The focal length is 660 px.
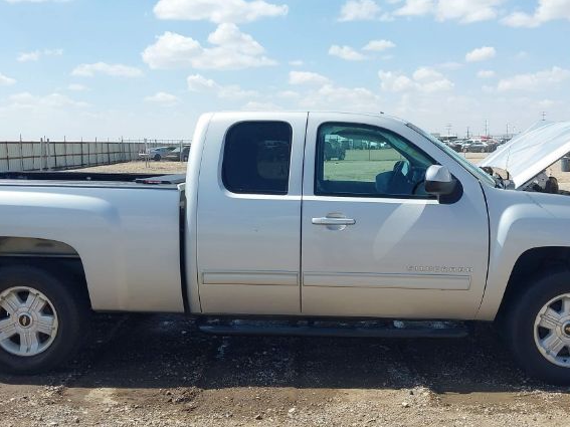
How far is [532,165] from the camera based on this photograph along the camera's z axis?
485 cm

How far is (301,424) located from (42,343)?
207cm

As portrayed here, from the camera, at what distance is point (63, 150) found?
140 ft

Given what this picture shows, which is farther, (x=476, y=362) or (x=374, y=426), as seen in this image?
(x=476, y=362)

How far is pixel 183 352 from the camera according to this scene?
5426 millimetres

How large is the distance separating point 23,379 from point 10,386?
13cm

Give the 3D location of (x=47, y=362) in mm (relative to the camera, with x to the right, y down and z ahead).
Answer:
(-1732, 1087, 4770)

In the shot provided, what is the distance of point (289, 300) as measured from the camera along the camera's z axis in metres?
4.67

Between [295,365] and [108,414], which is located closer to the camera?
[108,414]

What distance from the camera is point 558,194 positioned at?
4.83 metres

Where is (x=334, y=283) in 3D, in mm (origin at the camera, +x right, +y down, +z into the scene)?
(343, 491, 4580)

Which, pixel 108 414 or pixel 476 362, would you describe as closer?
pixel 108 414

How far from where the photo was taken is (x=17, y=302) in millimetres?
4807

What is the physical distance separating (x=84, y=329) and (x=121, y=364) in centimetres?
49

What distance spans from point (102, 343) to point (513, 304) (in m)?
3.39

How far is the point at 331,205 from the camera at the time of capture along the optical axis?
178 inches

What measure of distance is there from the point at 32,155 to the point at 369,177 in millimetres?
35918

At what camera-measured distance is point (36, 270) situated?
4.75 metres

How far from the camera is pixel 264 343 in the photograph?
5.60 meters

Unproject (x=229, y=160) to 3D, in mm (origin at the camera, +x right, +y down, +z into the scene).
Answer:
(-397, -382, 4712)

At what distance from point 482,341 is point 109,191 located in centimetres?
338
